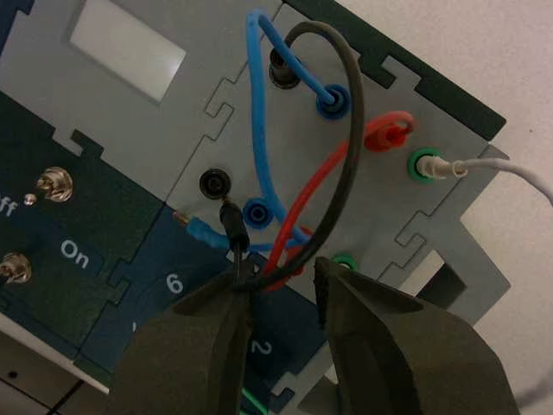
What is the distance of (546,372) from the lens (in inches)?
10.05

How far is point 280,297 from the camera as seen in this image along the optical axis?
0.172 metres

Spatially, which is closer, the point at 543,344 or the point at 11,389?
the point at 543,344

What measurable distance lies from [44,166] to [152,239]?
0.062 m

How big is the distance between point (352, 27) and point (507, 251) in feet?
0.600

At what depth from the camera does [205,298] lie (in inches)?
3.86

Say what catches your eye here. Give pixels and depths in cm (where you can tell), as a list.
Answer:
- red wire [314, 185]
- black plug [233, 228]: 13.4 cm
- blue plug [198, 232]: 15.5 cm

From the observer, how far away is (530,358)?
254 millimetres

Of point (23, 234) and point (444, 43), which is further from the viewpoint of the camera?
point (444, 43)

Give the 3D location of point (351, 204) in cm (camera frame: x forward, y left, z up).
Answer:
(15.8, -3.2, 0.1)

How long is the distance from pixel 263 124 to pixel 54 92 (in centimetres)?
9.7

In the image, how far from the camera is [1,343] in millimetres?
452

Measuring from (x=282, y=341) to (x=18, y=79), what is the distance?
17.3cm

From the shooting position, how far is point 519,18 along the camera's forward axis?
20.8 cm

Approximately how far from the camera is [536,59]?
213mm

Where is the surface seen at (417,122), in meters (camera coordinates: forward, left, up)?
(0.148, -0.056, 0.034)

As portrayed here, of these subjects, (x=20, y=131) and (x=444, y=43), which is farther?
(x=444, y=43)

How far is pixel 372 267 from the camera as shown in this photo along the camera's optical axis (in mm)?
163
